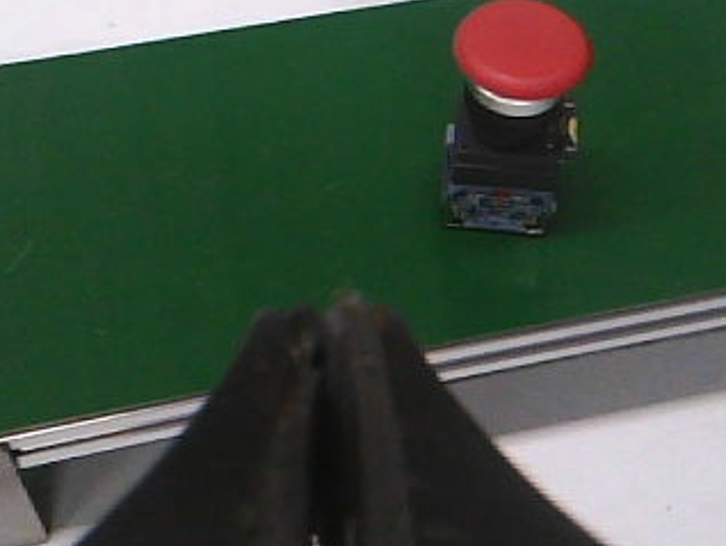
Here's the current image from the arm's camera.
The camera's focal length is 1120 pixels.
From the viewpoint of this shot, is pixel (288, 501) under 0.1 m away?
Yep.

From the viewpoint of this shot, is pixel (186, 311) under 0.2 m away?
Nope.

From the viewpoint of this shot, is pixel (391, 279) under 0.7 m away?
Yep.

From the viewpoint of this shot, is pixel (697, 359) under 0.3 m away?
Nope.

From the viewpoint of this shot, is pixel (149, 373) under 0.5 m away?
Yep.

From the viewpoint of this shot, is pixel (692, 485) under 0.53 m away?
Yep.

